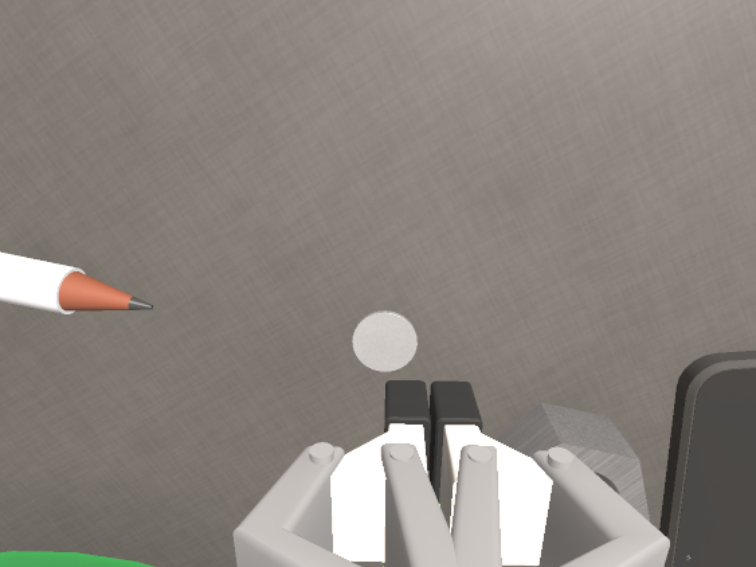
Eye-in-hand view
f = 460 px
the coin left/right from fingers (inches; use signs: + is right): -0.4
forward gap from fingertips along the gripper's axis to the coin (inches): 0.9
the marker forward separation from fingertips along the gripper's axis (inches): 0.6
